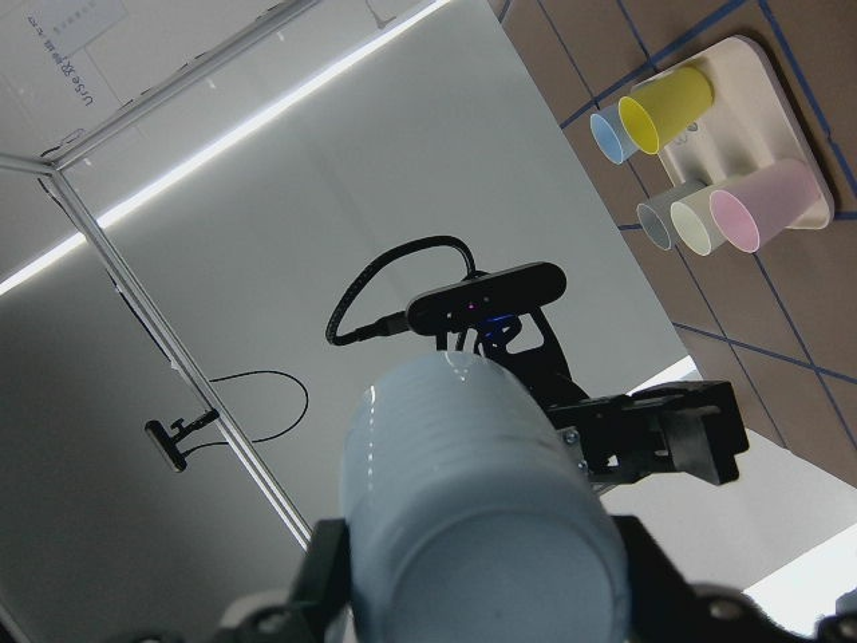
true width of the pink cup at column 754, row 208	6.6 centimeters
